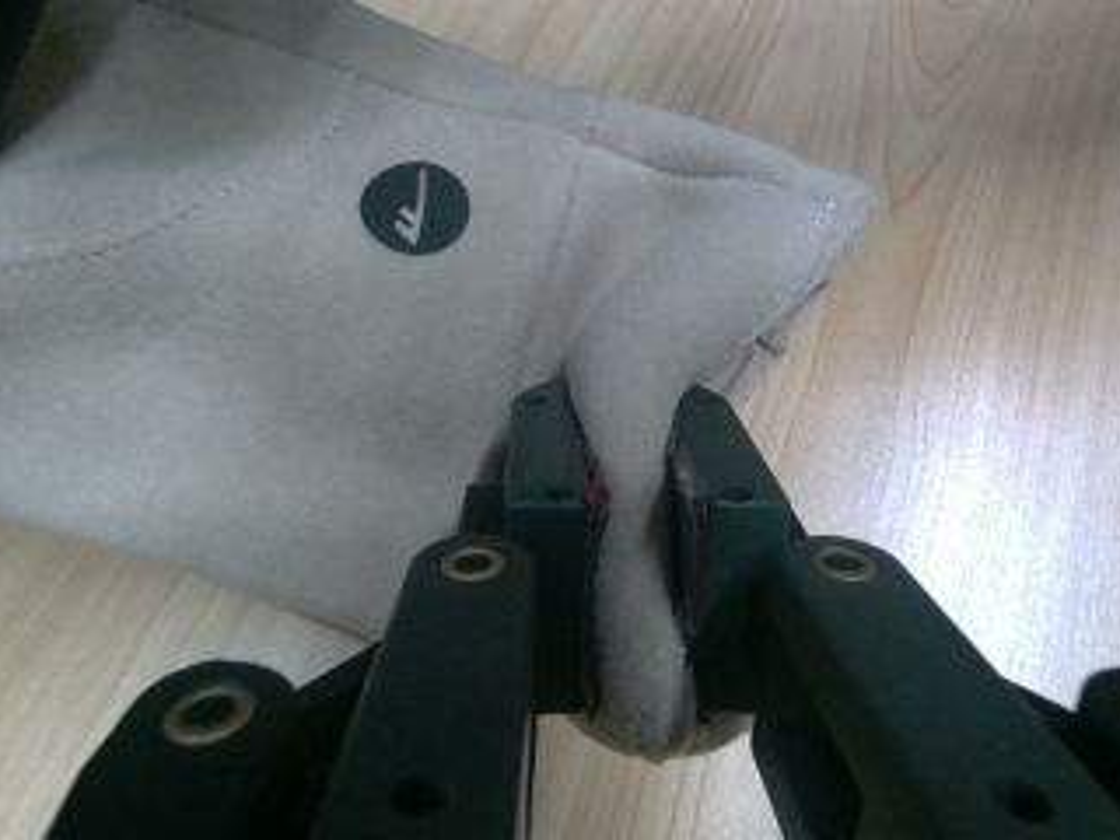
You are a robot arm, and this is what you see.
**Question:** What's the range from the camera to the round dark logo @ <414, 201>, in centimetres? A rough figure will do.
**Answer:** Estimated at 16 centimetres.

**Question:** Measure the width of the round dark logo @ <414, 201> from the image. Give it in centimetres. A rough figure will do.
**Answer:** I'd say 2 centimetres.

